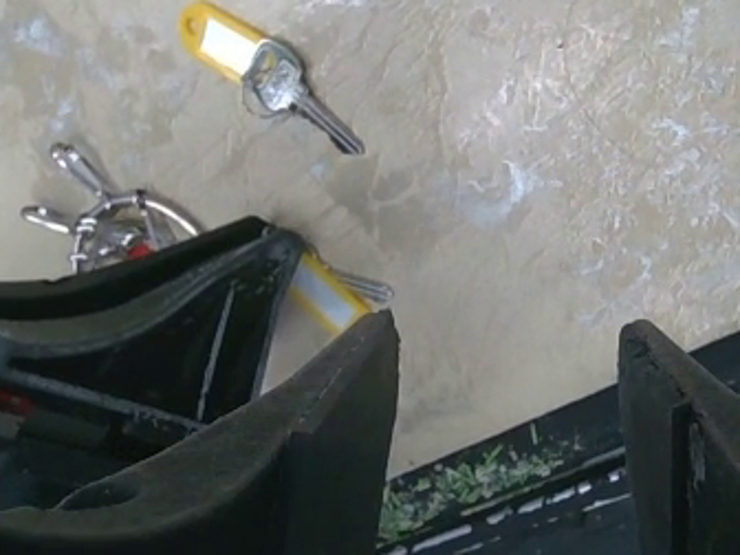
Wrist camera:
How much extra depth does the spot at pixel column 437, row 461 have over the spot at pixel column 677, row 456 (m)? 0.265
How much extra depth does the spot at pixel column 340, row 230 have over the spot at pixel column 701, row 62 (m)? 0.098
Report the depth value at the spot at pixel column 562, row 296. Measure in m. 0.300
